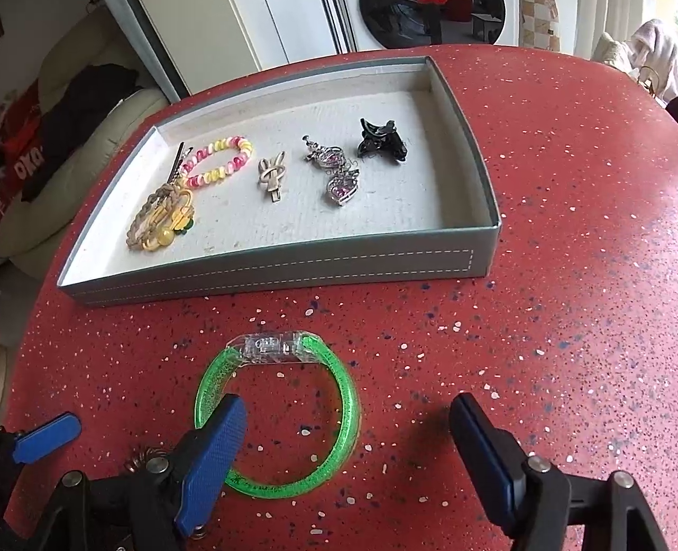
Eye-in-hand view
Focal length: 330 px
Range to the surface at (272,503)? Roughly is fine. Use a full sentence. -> The surface at (272,503) appears at a camera distance of 111 millimetres.
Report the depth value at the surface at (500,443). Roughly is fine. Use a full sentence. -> In this image, the depth of the surface at (500,443) is roughly 72 millimetres.
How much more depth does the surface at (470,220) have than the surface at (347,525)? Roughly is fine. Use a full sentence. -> The depth of the surface at (470,220) minus the depth of the surface at (347,525) comes out to 57 millimetres.
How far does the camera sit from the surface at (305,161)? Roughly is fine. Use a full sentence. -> The z-distance from the camera to the surface at (305,161) is 221 millimetres.
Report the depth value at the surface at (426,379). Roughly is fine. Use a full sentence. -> The distance between the camera and the surface at (426,379) comes out to 127 millimetres.
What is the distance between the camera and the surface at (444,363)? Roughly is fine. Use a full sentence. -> The surface at (444,363) sits 129 millimetres from the camera.
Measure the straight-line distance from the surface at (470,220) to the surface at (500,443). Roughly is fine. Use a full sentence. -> The surface at (500,443) lies at a distance from the surface at (470,220) of about 116 millimetres.
